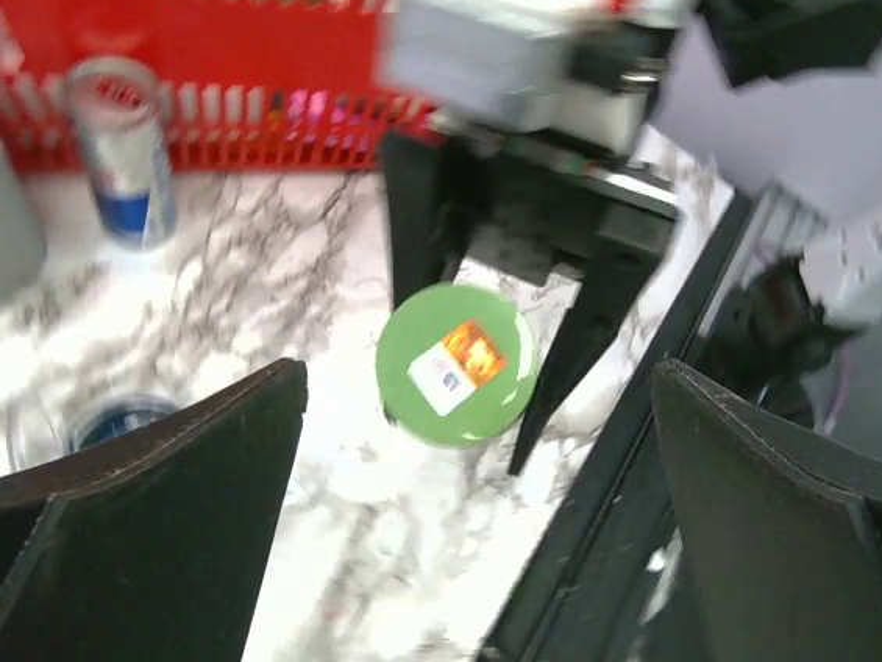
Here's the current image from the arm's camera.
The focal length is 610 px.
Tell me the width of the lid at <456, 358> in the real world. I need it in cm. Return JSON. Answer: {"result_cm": 4.8}
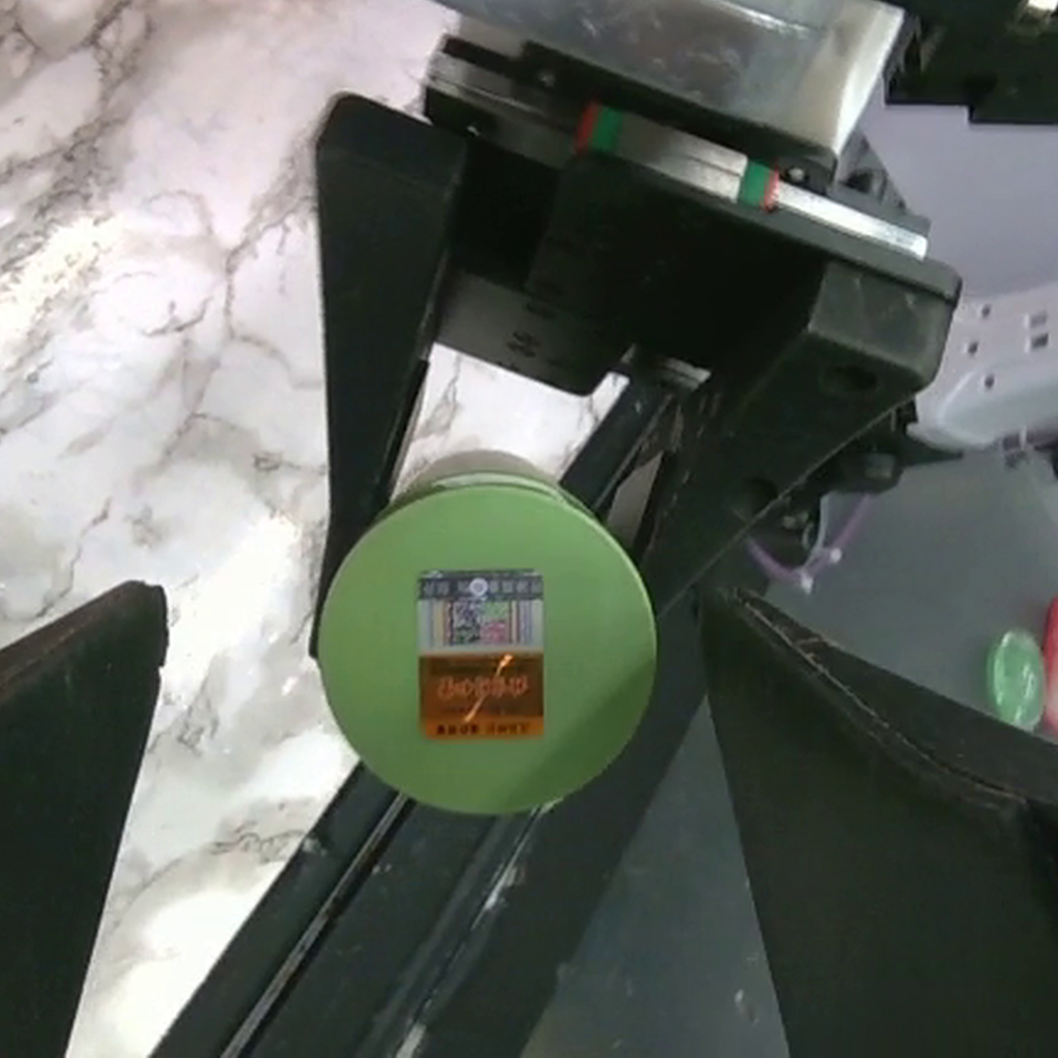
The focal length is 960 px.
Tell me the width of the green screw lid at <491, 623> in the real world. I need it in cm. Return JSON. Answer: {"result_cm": 4.8}
